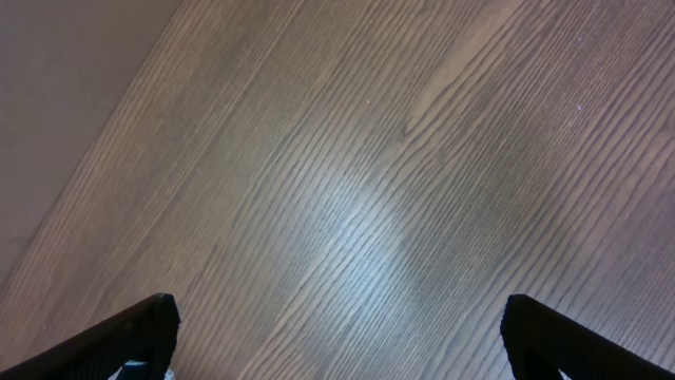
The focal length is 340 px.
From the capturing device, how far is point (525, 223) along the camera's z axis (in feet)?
1.171

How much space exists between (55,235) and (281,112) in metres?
0.384

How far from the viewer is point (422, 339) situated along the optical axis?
36.7 centimetres

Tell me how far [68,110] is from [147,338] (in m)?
0.500

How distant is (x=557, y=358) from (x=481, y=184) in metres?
0.325

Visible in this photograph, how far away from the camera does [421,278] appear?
374 mm

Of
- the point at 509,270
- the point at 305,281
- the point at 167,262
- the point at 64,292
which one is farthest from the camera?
the point at 64,292

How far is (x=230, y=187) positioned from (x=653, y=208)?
0.459 m

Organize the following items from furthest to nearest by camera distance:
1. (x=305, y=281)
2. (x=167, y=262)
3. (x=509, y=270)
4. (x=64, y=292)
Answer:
(x=64, y=292) > (x=167, y=262) > (x=305, y=281) > (x=509, y=270)

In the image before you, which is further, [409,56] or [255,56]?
[255,56]

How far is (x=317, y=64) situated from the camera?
1.411 ft

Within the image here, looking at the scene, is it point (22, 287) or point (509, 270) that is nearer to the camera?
point (509, 270)

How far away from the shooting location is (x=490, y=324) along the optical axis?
0.354 metres

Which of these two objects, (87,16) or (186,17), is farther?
(186,17)

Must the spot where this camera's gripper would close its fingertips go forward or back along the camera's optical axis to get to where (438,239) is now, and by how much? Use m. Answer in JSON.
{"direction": "forward", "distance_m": 0.280}

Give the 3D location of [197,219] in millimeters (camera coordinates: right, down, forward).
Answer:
(-178, 40, 445)

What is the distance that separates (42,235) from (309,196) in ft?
1.362

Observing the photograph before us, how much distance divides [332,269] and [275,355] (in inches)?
4.83

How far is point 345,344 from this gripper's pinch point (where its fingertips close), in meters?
0.323

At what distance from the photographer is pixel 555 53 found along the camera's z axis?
36.8 centimetres

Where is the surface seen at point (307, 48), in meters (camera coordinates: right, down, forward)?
(-0.034, -0.180, 0.436)

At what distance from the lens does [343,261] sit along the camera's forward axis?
0.396m

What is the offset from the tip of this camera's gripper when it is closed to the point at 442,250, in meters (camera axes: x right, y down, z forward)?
(0.118, 0.033, 0.278)

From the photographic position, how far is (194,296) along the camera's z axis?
0.434m

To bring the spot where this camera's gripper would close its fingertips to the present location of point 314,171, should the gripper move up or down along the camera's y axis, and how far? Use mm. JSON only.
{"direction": "up", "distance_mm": 56}

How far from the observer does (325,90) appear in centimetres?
42.4

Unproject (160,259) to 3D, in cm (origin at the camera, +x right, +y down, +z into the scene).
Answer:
(-23.0, 9.3, 45.1)
